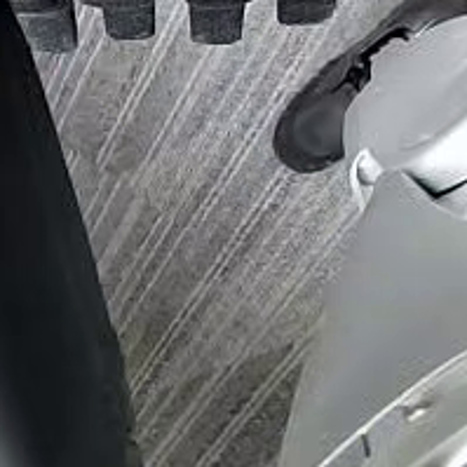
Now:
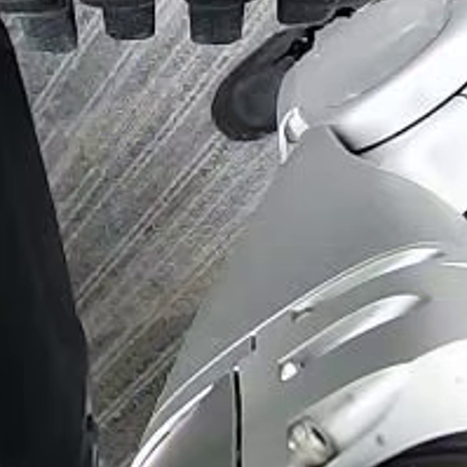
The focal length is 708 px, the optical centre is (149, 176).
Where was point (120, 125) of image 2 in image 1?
[183, 171]
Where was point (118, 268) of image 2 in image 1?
[198, 312]
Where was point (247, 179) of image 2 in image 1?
[319, 209]
